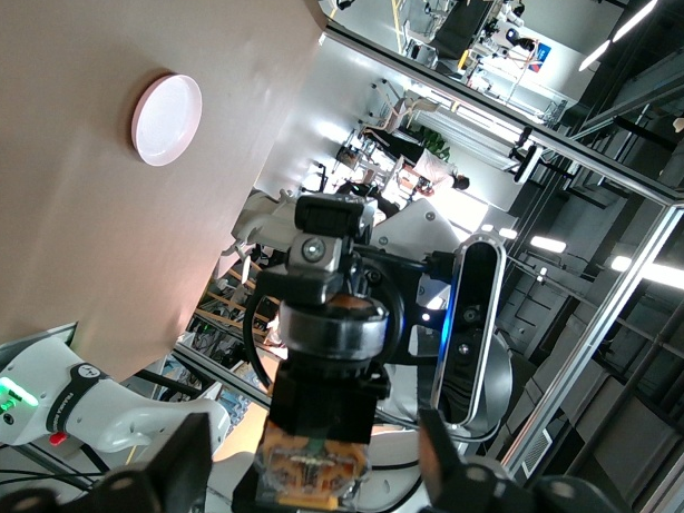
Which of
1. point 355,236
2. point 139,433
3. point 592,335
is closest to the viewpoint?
point 355,236

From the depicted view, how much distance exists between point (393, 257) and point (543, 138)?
109.3 cm

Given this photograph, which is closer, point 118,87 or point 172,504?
point 172,504

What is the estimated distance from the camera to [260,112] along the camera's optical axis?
1.22 m

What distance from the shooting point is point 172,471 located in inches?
4.67

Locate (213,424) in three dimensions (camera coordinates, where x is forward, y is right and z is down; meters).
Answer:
(0.862, -0.258, 0.338)

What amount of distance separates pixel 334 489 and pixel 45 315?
30.94 inches

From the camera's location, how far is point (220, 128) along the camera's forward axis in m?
1.06

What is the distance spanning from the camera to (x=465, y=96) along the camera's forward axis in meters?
1.22

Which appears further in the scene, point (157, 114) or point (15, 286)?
point (157, 114)

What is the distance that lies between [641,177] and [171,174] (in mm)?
1209

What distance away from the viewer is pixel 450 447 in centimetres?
12.4

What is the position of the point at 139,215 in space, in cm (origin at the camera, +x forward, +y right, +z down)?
(92.7, -43.4, -8.8)

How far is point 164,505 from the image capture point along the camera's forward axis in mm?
114

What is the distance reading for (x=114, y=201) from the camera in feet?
2.71

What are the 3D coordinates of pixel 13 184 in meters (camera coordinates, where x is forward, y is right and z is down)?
(0.610, -0.465, -0.103)

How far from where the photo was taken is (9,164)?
58.8 cm

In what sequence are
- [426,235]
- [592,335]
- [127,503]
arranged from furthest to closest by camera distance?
[592,335], [426,235], [127,503]

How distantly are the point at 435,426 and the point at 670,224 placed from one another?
1420 mm

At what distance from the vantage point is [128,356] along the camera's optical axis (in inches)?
47.55

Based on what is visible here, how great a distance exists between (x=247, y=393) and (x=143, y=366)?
14.07 inches

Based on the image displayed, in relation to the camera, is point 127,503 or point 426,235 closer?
point 127,503

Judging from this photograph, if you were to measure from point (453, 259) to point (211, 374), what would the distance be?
1396mm
